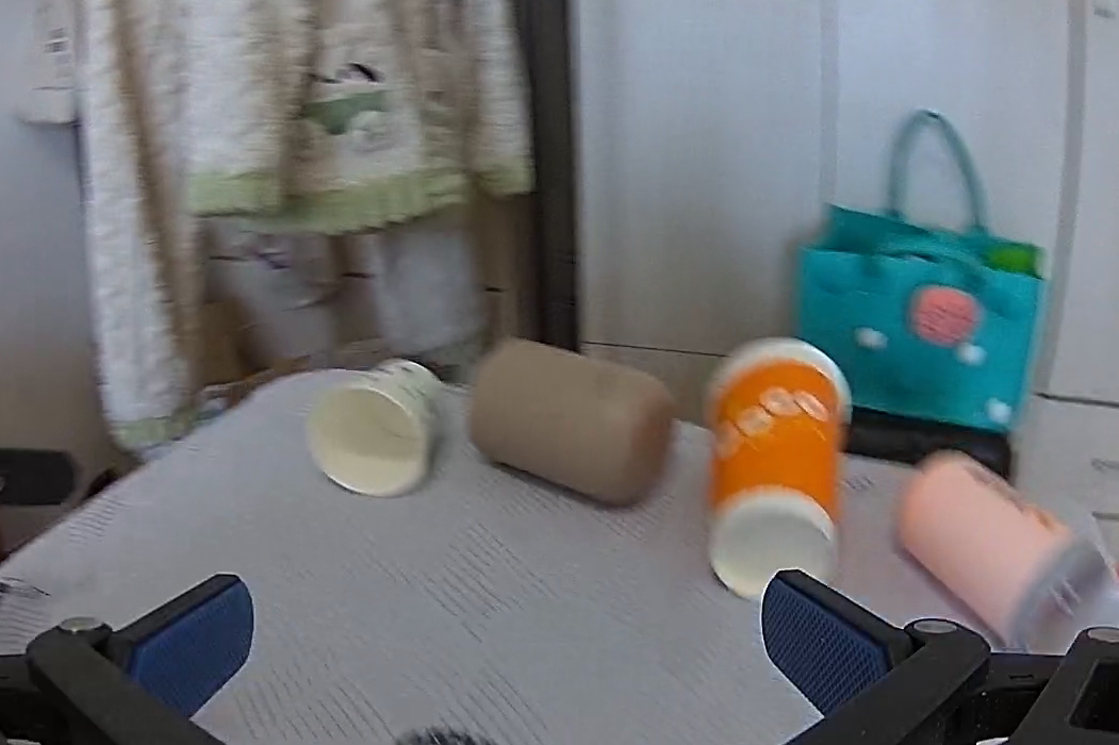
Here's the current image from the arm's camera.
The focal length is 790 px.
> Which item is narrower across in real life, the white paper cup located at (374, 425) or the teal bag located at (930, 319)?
The white paper cup
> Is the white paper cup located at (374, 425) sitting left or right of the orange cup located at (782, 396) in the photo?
Left
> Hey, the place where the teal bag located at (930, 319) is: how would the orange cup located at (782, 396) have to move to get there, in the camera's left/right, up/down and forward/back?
Right 33.0 centimetres, up 8.9 centimetres, forward 39.1 centimetres
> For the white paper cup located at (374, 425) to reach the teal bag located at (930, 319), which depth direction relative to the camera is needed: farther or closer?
Farther
